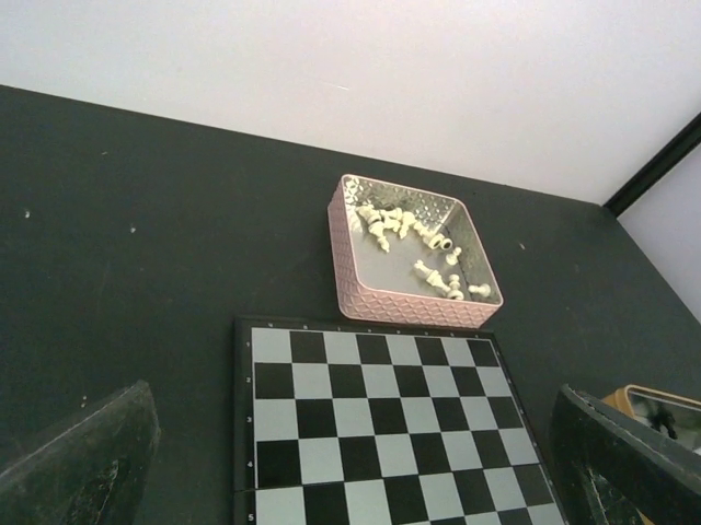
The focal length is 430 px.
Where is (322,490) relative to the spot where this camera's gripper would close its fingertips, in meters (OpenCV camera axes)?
(-0.022, 0.127, 0.207)

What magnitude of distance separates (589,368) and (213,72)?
588 millimetres

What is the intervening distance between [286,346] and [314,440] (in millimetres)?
82

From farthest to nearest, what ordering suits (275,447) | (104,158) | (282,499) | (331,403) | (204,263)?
(104,158) > (204,263) > (331,403) > (275,447) > (282,499)

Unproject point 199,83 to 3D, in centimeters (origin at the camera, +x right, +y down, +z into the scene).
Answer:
(-19.2, -22.9, 53.6)

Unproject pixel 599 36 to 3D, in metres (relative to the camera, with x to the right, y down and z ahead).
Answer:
(0.344, -0.319, 0.590)

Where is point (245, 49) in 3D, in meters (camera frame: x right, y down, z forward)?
(-0.129, -0.262, 0.516)

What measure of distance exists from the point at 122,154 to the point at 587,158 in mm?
748

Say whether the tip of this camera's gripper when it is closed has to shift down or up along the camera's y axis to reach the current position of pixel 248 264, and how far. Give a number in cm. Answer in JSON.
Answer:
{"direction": "up", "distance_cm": 3.5}

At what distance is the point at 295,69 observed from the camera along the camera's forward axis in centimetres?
54.6

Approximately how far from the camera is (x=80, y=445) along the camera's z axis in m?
0.070

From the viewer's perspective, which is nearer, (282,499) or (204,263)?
(282,499)

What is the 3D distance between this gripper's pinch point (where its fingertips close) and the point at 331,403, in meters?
0.266

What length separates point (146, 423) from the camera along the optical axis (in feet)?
0.298

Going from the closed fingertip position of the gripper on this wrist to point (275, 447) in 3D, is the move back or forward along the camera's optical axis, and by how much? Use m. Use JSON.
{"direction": "forward", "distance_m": 0.215}

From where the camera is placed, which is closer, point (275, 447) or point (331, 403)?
point (275, 447)

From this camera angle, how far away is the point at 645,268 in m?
0.739

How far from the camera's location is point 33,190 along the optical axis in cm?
39.6

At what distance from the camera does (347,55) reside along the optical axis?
54.4 cm

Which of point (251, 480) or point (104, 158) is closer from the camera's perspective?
point (251, 480)

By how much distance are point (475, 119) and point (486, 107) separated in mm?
23

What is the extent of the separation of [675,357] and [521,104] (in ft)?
1.403

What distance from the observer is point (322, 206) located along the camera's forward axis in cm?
53.4

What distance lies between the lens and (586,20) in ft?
1.865

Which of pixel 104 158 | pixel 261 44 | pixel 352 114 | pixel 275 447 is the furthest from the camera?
pixel 352 114

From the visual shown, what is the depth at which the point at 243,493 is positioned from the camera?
285 mm

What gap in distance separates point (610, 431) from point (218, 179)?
0.487 meters
